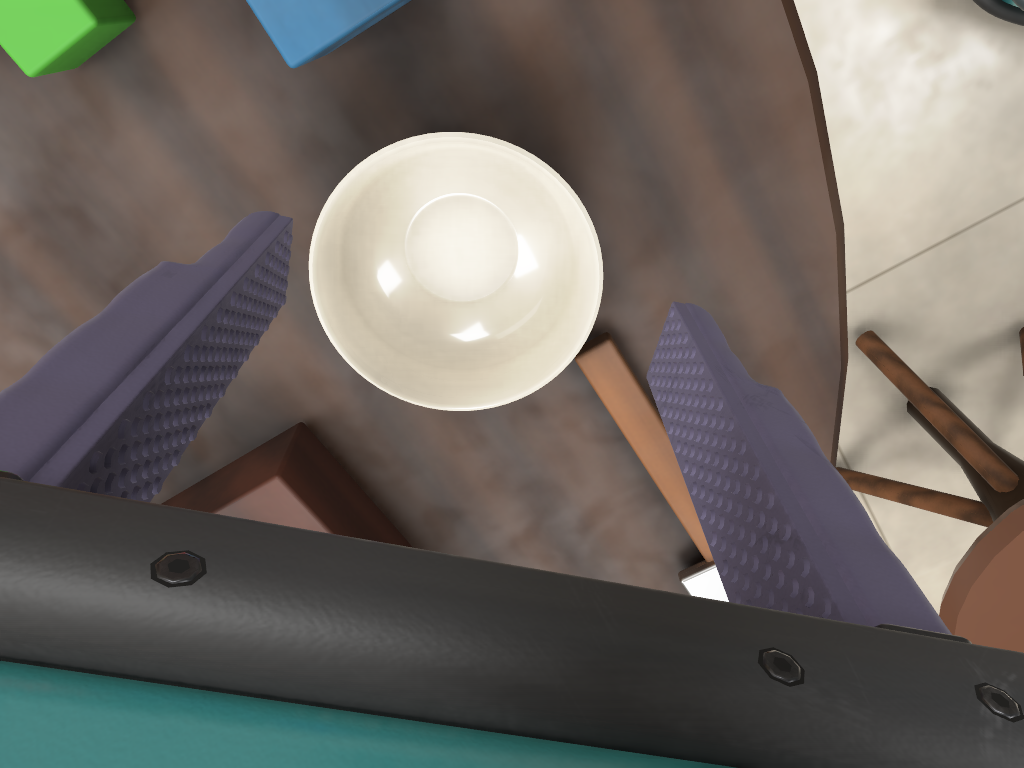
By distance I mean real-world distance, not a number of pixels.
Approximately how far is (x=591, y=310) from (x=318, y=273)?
0.322 ft

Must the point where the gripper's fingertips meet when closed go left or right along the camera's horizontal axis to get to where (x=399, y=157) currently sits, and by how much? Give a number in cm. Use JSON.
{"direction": "left", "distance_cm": 3.0}

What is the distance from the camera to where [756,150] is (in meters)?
0.296

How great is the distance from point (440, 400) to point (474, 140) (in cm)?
9.9

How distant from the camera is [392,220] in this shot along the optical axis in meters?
0.297

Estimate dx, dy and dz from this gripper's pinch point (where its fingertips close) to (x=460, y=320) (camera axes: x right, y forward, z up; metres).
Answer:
(-0.012, 0.110, 0.004)

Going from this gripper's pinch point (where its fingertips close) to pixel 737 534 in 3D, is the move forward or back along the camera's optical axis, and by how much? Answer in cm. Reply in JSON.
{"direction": "back", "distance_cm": 6.8}

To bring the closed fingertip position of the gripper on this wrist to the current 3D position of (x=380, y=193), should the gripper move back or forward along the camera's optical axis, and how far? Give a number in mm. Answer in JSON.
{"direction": "forward", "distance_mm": 79}

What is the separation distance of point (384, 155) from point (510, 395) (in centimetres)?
9.9

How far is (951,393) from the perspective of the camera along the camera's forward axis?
123.7cm

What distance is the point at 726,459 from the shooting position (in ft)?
0.496

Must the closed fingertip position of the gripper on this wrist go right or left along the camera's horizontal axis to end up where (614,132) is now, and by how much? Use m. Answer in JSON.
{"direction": "right", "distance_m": 0.048}

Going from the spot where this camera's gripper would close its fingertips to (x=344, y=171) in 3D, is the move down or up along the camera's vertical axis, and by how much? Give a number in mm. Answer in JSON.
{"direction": "up", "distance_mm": 60}

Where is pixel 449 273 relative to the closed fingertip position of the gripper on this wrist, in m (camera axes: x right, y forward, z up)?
(-0.016, 0.104, 0.022)

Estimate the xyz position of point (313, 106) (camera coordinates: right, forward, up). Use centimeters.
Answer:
(-7.4, 28.7, 10.4)

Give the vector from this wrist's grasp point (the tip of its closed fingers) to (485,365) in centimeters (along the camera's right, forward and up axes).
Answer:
(-0.2, 10.4, -1.5)

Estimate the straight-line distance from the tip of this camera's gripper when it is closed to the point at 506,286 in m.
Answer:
0.108

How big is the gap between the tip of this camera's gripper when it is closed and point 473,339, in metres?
0.110

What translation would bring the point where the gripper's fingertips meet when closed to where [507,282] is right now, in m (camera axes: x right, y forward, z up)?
(0.007, 0.106, 0.019)

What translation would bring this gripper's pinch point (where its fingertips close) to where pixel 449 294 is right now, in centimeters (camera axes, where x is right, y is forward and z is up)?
(-1.7, 10.8, 1.4)
